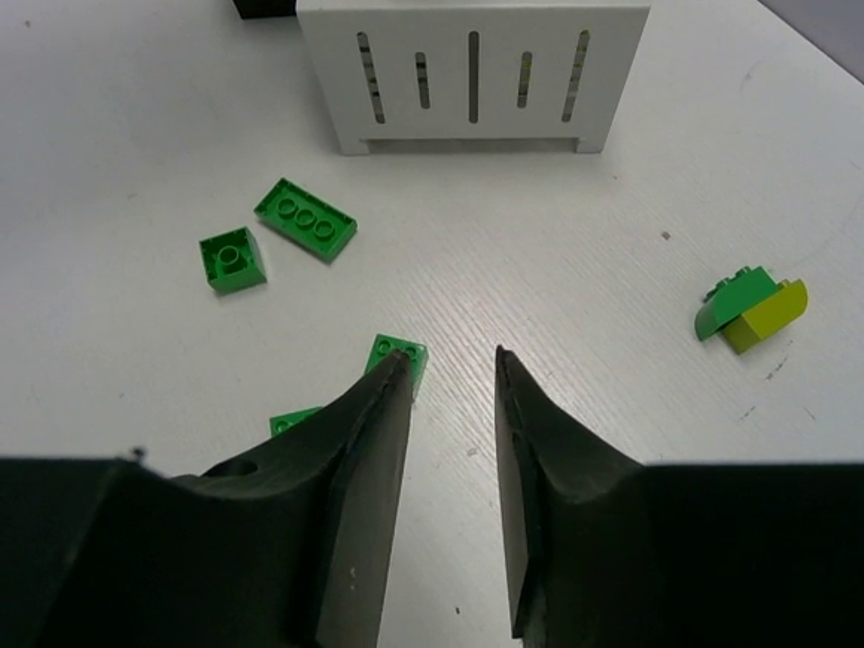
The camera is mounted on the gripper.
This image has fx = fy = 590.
Someone facing the camera is told to glance toward the small green brick at (230, 253). With 12 o'clock straight ahead, should they glance nearer 3 o'clock or 9 o'clock?
3 o'clock.

If an object at the centre and the small green brick at (230, 253) were listed from right to left, would the small green brick at (230, 253) be listed before or after the centre object?
After.

